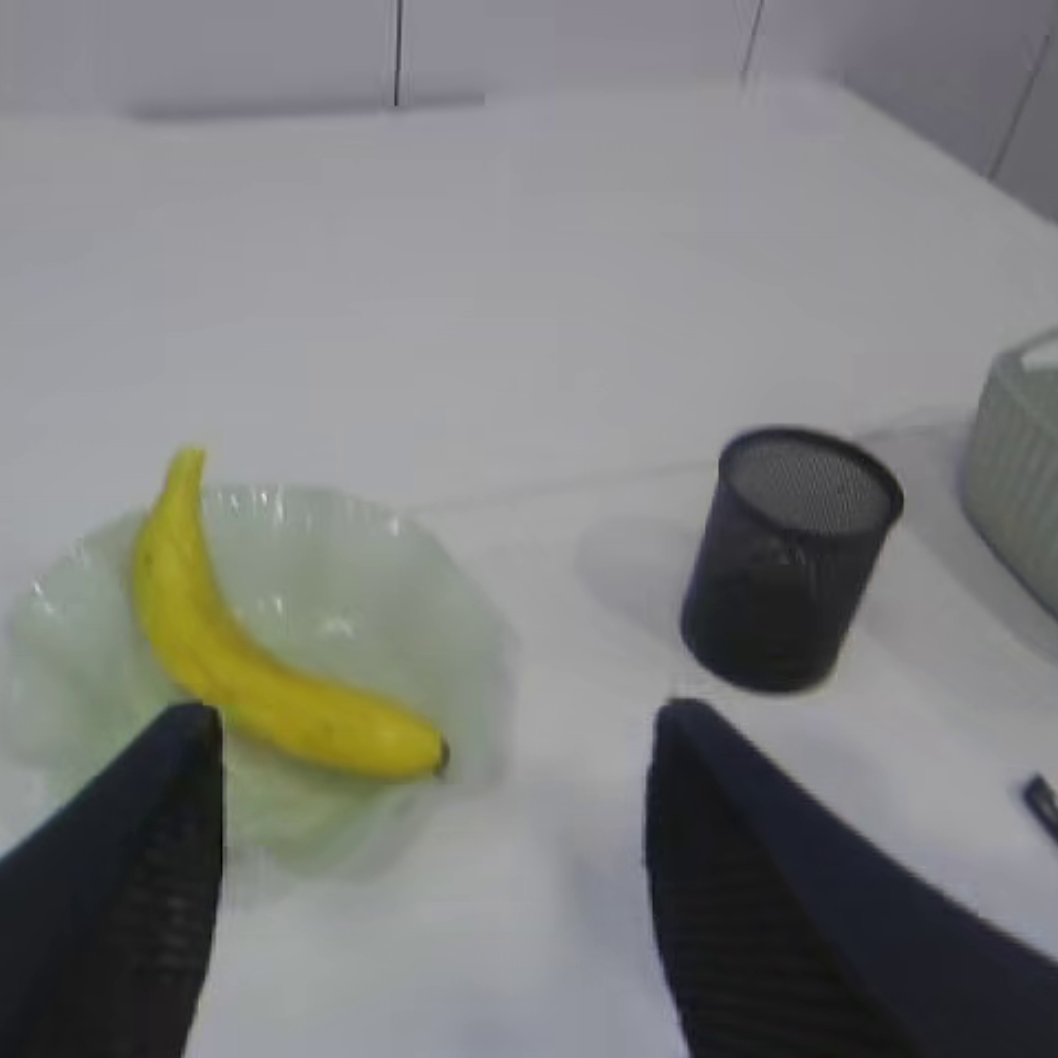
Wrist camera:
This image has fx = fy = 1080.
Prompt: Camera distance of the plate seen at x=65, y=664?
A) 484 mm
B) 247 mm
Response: A

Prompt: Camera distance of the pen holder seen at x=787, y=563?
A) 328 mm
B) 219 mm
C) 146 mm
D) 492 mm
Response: D

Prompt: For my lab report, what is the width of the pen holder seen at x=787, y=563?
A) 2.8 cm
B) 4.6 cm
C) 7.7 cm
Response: C

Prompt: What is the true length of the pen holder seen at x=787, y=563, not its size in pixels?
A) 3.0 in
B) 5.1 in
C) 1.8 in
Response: B

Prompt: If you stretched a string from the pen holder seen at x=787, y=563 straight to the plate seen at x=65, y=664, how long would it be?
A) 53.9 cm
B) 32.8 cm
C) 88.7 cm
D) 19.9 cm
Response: B

